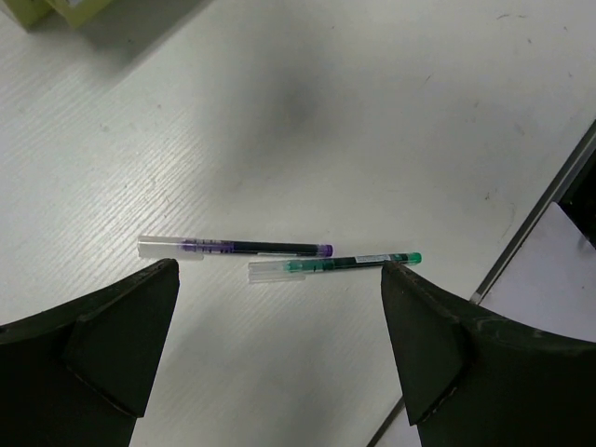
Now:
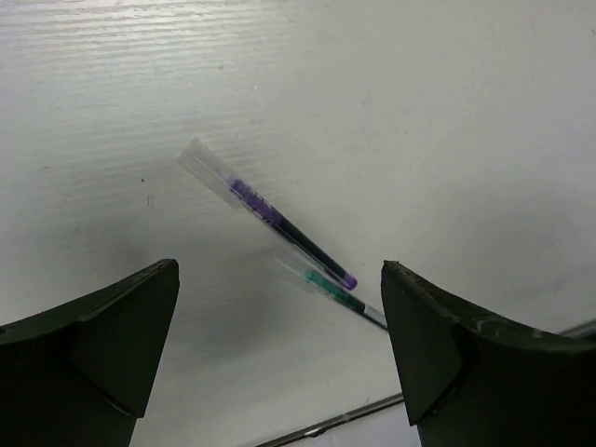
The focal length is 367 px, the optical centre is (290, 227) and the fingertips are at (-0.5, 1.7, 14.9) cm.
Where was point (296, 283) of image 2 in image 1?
[282, 279]
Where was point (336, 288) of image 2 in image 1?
[318, 261]
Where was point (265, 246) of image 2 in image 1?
[235, 267]
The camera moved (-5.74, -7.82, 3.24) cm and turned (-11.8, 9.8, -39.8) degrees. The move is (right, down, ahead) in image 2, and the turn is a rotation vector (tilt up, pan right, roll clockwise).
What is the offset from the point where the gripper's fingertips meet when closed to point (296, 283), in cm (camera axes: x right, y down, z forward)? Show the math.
In image 1: (282, 279)
Lens distortion: small
Corrected for the turn = (282, 279) rotated by (11.8, -9.8, 39.8) degrees = (217, 170)
Parallax in y = 170 - 283 = -113 px
Pixels from centre = 170 - 227 = -57 px
Depth = (focal length · move down - pixels from centre · move ahead) / parallax = (367 · (-7.82) - (-57) · 3.24) / (-113) = (-2869.94 - (-184.68)) / (-113) = -2685.26 / (-113) = 23.8 cm
Right of the camera = (x - centre x) · depth / focal length = (296 - 290) · 23.8 / 367 = 0.4 cm
Down from the camera = (y - centre y) · depth / focal length = (283 - 227) · 23.8 / 367 = 3.6 cm
From the fingertips = (right, down, depth) - fingertips = (0.4, 3.6, 23.8) - (-0.5, 1.7, 14.9) = (0.9, 1.9, 8.9) cm
Would closing now pinch that exact spot? no
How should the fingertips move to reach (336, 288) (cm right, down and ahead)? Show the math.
In image 1: (318, 261)
Lens distortion: small
Corrected for the turn = (318, 261) rotated by (11.8, -9.8, 39.8) degrees = (257, 180)
Parallax in y = 180 - 288 = -108 px
Pixels from centre = 180 - 227 = -47 px
Depth = (focal length · move down - pixels from centre · move ahead) / parallax = (367 · (-7.82) - (-47) · 3.24) / (-108) = (-2869.94 - (-152.28)) / (-108) = -2717.66 / (-108) = 25.2 cm
Right of the camera = (x - centre x) · depth / focal length = (336 - 290) · 25.2 / 367 = 3.2 cm
Down from the camera = (y - centre y) · depth / focal length = (288 - 227) · 25.2 / 367 = 4.2 cm
From the fingertips = (right, down, depth) - fingertips = (3.2, 4.2, 25.2) - (-0.5, 1.7, 14.9) = (3.7, 2.5, 10.3) cm
Would closing now pinch that exact spot? no
